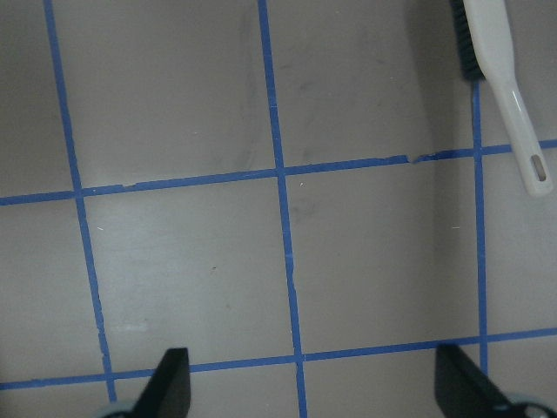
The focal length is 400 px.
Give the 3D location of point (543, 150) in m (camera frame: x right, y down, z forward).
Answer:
(0.314, -0.068, 0.484)

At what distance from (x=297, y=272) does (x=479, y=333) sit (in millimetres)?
249

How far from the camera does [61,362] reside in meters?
0.515

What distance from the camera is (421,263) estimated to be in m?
0.502

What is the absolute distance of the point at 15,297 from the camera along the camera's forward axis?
0.502 metres

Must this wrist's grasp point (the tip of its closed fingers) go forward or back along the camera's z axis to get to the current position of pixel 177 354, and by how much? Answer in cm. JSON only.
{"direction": "back", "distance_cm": 2.1}

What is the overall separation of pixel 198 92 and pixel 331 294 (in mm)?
293

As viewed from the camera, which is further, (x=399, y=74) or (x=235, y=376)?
(x=235, y=376)

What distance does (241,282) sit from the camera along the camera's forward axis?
0.503 metres

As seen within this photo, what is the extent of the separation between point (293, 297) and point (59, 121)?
352 mm

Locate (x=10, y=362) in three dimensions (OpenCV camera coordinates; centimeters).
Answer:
(-35.2, 20.2, 51.4)

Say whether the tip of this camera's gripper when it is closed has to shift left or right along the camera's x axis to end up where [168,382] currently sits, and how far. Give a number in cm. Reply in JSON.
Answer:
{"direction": "left", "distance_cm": 4.5}

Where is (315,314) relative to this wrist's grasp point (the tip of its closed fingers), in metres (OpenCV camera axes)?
(0.029, 0.077, 0.350)

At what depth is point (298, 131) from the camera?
478 millimetres

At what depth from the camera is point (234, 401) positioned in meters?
0.524

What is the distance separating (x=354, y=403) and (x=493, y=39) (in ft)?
1.515

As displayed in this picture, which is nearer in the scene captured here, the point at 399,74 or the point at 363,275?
the point at 399,74

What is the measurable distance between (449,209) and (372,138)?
0.130 m

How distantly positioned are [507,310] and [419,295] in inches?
4.59

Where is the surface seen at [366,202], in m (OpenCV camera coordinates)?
(0.101, -0.005, 0.490)

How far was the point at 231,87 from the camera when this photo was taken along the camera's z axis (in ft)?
1.542

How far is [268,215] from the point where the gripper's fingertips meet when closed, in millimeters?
337

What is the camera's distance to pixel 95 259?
497mm

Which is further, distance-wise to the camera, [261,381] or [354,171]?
[261,381]

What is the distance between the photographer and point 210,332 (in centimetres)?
51.1
